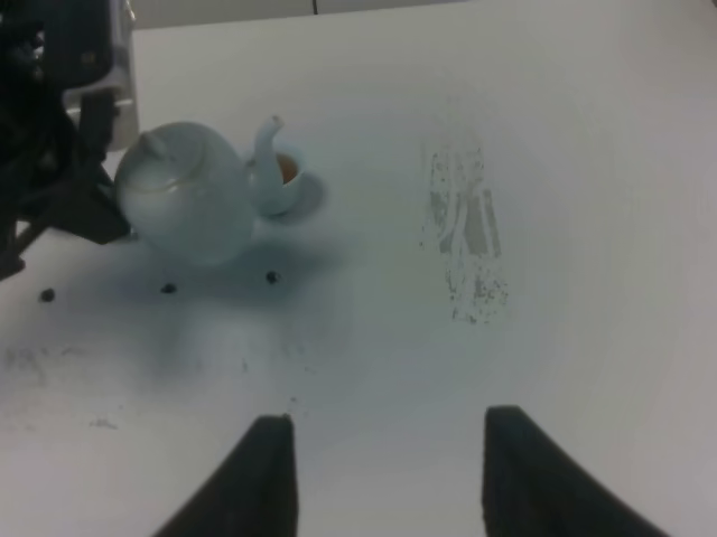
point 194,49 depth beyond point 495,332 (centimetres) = 25
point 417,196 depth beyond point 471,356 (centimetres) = 10
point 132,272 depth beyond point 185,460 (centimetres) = 10
